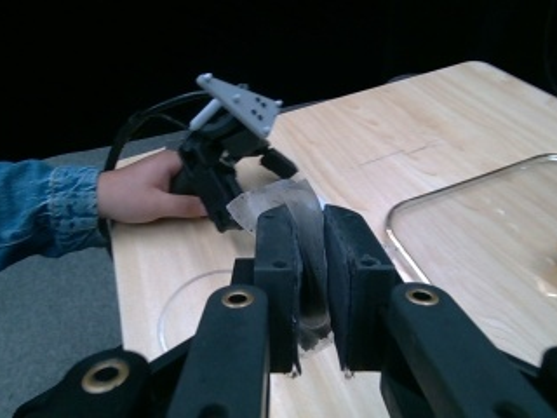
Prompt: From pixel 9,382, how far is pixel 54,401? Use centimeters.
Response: 118.0

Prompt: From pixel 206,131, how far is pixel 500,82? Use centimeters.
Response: 46.9

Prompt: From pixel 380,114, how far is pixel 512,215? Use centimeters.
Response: 22.2

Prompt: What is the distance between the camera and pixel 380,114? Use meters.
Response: 0.523

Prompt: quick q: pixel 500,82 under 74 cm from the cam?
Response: yes

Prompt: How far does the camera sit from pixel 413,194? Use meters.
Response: 0.407

